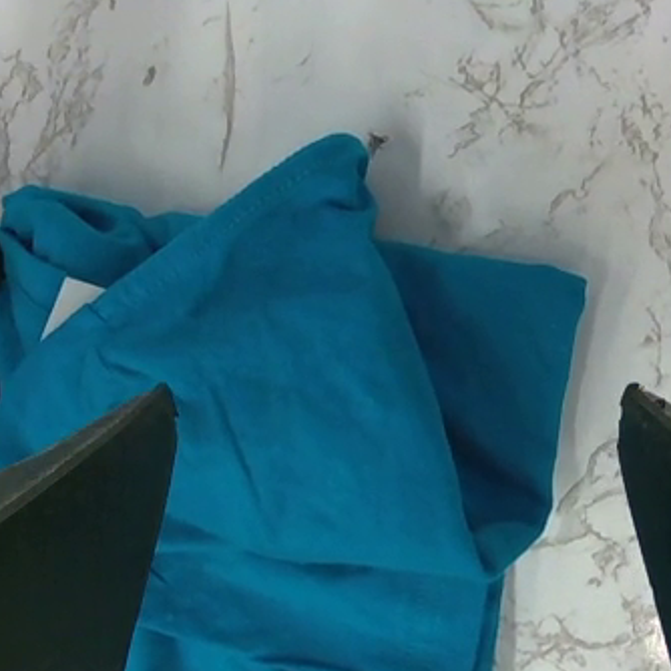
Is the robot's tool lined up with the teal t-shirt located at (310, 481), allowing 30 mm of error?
nope

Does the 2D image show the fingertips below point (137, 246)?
yep

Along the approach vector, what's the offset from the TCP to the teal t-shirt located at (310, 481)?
20 mm

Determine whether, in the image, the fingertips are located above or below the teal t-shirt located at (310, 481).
above

